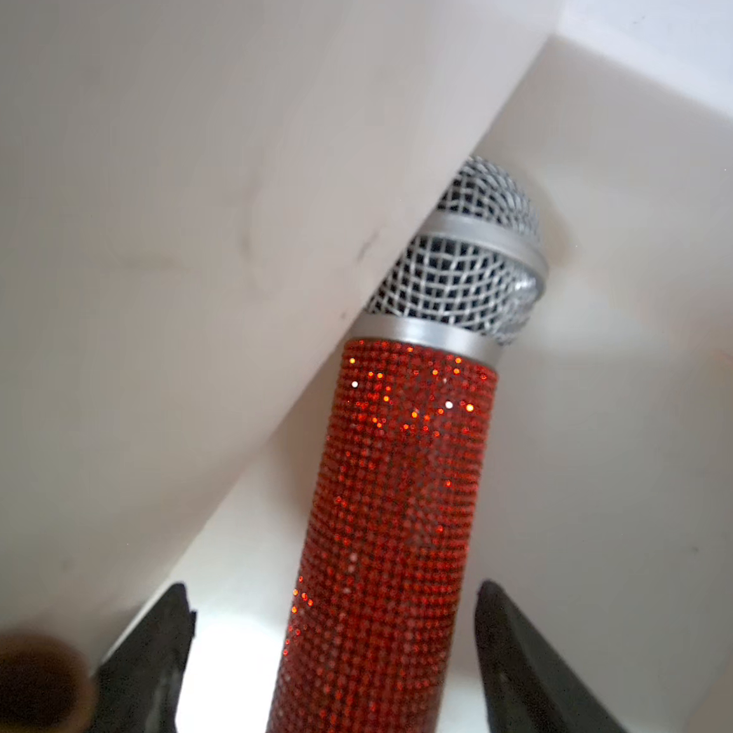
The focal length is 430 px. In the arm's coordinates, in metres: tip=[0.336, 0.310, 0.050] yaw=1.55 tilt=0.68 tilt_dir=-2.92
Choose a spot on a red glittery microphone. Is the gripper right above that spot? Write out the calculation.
Red glittery microphone: pixel (400, 512)
Going straight down, the gripper lands at: (330, 606)
Gap right in the image ≈ 0.017 m
Gap up in the image ≈ 0.020 m
Image right, in the arm's axes = (cos(yaw), sin(yaw)) = (cos(1.55), sin(1.55)) = (0.021, 1.000)
Image up, in the arm's axes = (-sin(yaw), cos(yaw)) = (-1.000, 0.021)
Move = gap right · image right + gap up · image up = 0.017 · (0.021, 1.000) + 0.020 · (-1.000, 0.021) = (-0.020, 0.017) m
New position = tip + move = (0.336, 0.310) + (-0.020, 0.017) = (0.316, 0.327) m
Length of the move = √((-0.020)² + 0.017²) = 0.026 m
Lined up (within 0.02 m)? 0.026 ≥ 0.02, so no
